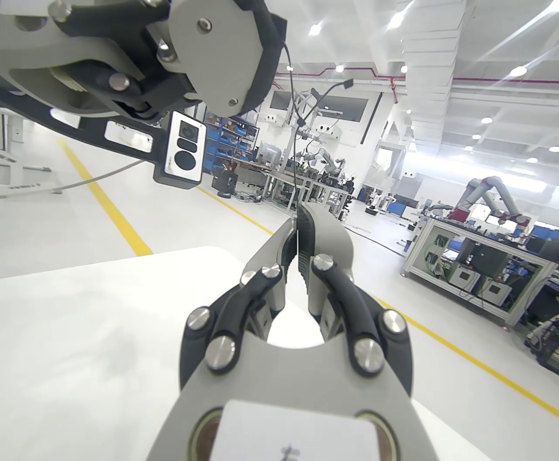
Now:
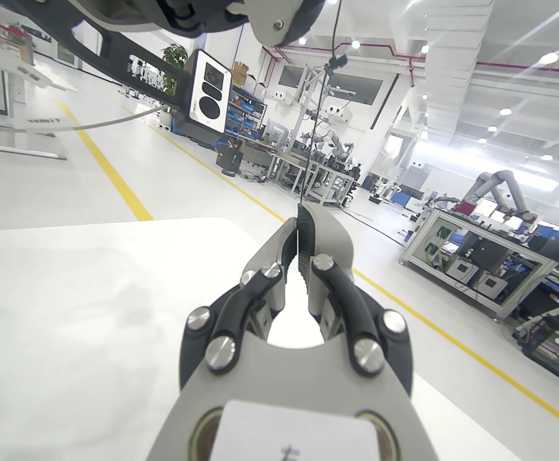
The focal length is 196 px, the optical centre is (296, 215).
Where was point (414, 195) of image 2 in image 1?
[409, 204]
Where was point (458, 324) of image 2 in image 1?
[467, 335]
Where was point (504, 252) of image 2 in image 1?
[503, 256]
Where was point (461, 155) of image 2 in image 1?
[450, 163]
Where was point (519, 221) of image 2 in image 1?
[514, 224]
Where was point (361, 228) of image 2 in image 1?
[360, 241]
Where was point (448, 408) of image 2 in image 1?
[451, 437]
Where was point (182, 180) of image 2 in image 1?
[178, 205]
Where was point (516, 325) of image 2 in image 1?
[527, 332]
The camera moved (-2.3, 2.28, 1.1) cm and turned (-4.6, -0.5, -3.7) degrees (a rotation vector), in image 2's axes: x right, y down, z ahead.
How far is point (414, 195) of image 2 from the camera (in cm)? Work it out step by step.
Match in image 1: (409, 204)
Lens distortion: small
With the camera's turn undone = (409, 204) rotated by (4.6, 0.5, 3.7) degrees = (413, 196)
Parallax in x = 413 − 414 = -1 px, too small to triangulate
Depth by eye ≈ 668.1 cm
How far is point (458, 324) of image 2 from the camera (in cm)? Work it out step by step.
Match in image 1: (467, 335)
Lens distortion: small
With the camera's turn undone = (467, 335) rotated by (4.6, 0.5, 3.7) degrees = (455, 325)
Parallax in x = 455 − 458 = -3 px, too small to triangulate
Depth by eye ≈ 195.3 cm
